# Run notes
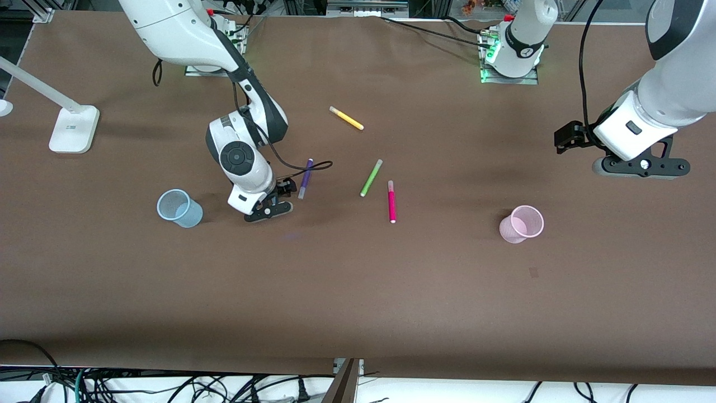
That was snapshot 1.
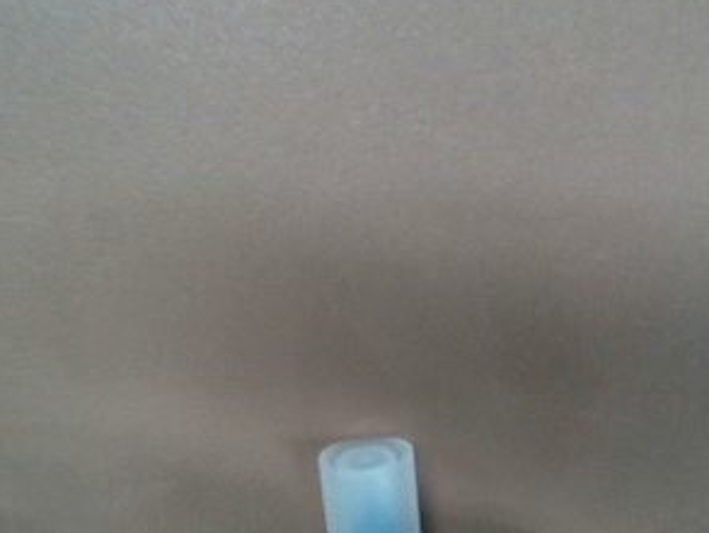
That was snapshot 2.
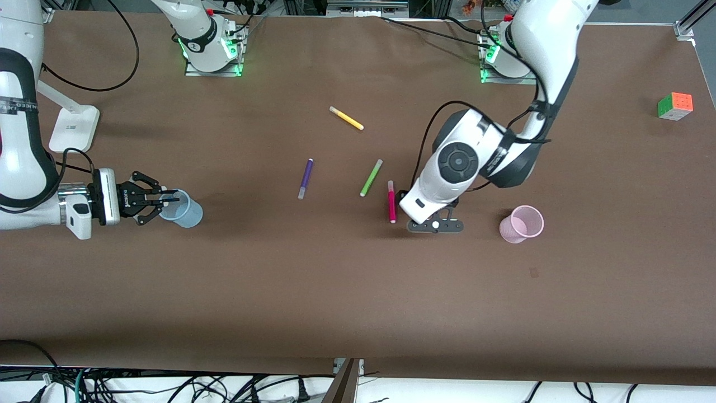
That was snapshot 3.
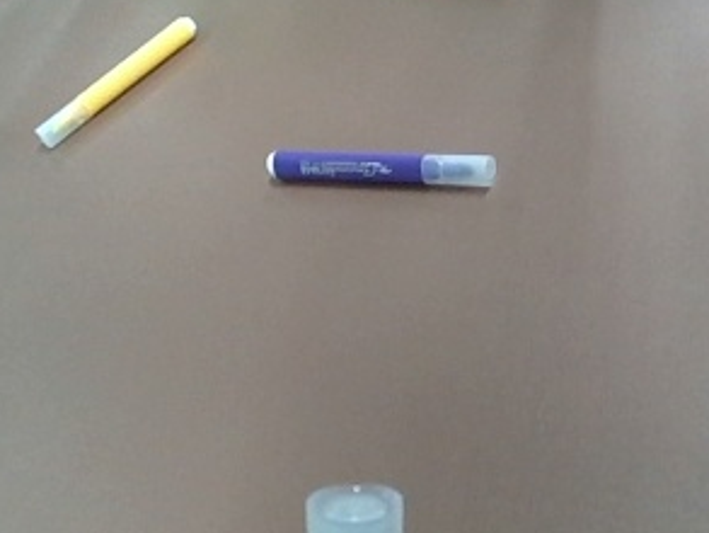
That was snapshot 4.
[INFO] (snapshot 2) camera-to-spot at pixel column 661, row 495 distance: 15 cm
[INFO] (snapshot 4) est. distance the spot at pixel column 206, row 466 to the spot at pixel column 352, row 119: 22 cm
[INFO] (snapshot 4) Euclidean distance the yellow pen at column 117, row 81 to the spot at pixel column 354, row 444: 36 cm
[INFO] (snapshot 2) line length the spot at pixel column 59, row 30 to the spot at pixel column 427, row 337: 7 cm
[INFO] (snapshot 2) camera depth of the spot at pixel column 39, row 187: 15 cm
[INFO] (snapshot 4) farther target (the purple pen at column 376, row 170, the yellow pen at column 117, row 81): The yellow pen
